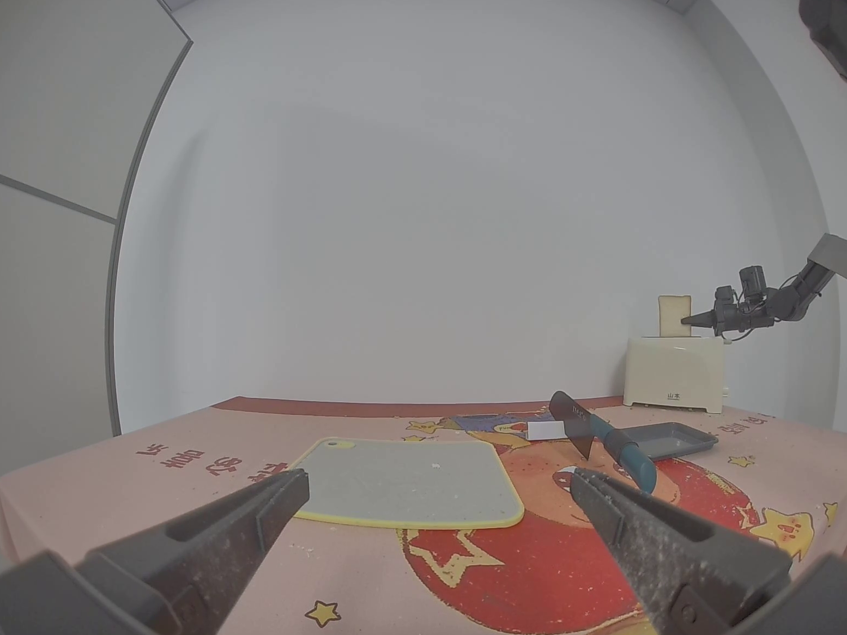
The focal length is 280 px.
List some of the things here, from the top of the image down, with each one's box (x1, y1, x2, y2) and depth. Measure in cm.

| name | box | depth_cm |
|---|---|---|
| knife with teal handle | [549, 391, 657, 494] | 34.3 |
| white rectangular block | [527, 421, 566, 441] | 41.1 |
| grey tray | [623, 422, 718, 461] | 34.6 |
| grey cutting board | [292, 438, 524, 529] | 28.1 |

